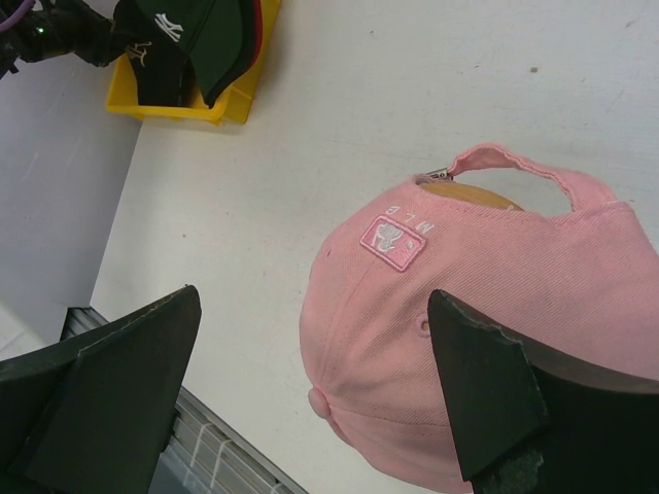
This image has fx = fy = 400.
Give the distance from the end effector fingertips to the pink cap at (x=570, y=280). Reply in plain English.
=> The fingertips are 9.4 centimeters from the pink cap.
